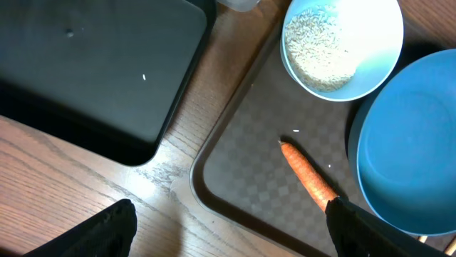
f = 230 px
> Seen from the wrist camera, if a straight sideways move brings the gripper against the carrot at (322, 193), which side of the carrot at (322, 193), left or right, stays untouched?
right
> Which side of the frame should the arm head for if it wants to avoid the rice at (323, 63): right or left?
left
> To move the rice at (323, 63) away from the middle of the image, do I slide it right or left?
right
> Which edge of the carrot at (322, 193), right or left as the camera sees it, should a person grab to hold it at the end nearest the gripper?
left
